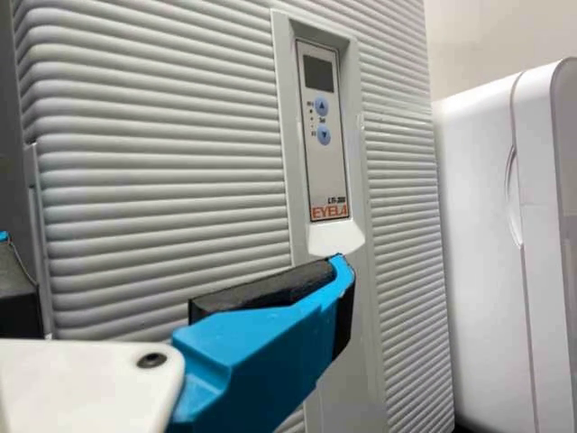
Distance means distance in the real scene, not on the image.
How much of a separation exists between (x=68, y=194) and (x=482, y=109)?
0.993 ft

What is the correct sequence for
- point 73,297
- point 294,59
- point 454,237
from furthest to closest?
1. point 454,237
2. point 294,59
3. point 73,297

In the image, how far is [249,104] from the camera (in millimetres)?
219

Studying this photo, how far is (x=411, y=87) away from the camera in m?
0.325

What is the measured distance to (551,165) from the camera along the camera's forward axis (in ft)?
0.947

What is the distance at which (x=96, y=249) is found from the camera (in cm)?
16.9

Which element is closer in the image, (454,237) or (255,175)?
(255,175)

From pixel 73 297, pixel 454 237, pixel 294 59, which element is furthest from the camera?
pixel 454 237

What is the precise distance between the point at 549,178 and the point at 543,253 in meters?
0.055

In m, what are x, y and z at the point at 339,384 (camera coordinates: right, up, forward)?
(0.034, -0.108, 0.258)

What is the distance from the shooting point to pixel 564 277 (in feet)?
0.947

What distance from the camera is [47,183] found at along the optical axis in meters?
0.165

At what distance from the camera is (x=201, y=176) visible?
0.200 metres

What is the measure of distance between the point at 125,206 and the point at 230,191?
5.3cm

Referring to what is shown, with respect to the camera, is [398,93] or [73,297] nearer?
[73,297]

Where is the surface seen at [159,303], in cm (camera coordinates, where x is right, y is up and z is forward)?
(-5.8, -4.1, 18.5)

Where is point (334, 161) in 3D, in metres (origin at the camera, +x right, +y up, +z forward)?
(0.032, 0.033, 0.263)

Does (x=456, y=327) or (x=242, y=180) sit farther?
(x=456, y=327)

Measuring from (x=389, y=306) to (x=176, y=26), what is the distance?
22.6 centimetres

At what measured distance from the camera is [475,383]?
13.99 inches

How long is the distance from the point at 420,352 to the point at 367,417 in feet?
0.246

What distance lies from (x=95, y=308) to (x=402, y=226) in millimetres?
223

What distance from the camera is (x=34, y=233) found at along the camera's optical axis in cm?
17.2
